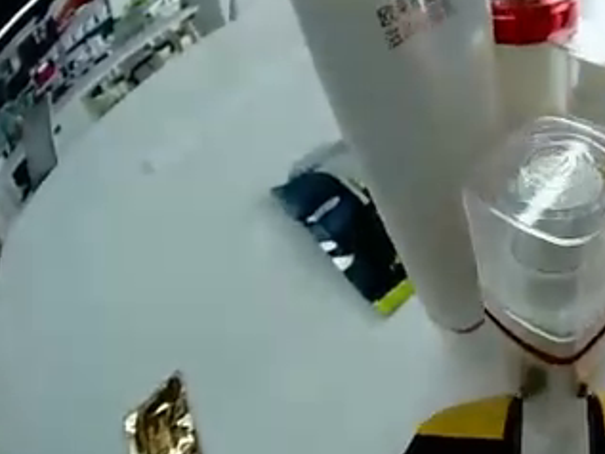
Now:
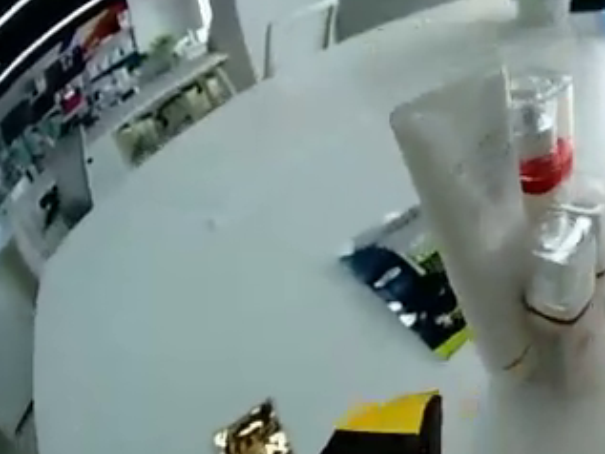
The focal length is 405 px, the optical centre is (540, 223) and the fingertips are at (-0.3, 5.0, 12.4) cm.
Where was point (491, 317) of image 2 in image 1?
[438, 262]
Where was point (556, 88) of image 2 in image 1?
out of view
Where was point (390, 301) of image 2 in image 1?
[323, 240]
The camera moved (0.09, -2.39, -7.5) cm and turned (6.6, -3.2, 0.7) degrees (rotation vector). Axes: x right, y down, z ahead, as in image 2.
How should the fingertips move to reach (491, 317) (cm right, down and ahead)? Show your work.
Same point in image 1: (438, 262)
Lens distortion: small
Without the rotation = (438, 262) rotated by (-6.6, 3.2, -0.7) degrees = (461, 310)
Disparity in x = 461 − 491 = -30 px
Pixels from centre = 461 − 540 = -79 px
Depth = (focal length × move right − pixels from centre × move ahead) ÷ disparity = (405 × 0.09 − (-79) × (-7.5)) ÷ (-30) = (36.45 − 592.5) ÷ (-30) = -556.05 ÷ (-30) = 18.5 cm
Right of the camera = (x − centre x) × depth ÷ focal length = (491 − 540) × 18.5 ÷ 405 = -2.2 cm
Down from the camera = (y − centre y) × depth ÷ focal length = (317 − 223) × 18.5 ÷ 405 = 4.3 cm
Offset = (right, down, depth) − fingertips = (-2.2, 4.3, 18.5) − (-0.3, 5.0, 12.4) = (-1.9, -0.7, 6.1) cm
Is that point where the fingertips would close? no
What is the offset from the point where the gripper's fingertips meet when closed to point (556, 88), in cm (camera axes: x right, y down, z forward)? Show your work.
Same point in image 1: out of view, so can't triangulate
Depth by eye ≈ 17.6 cm
Right of the camera ≈ 0.7 cm
Down from the camera ≈ -6.1 cm
Offset = (right, down, depth) − fingertips = (0.7, -6.1, 17.6) − (-0.3, 5.0, 12.4) = (1.0, -11.1, 5.2) cm
Is that point where the fingertips would close? no
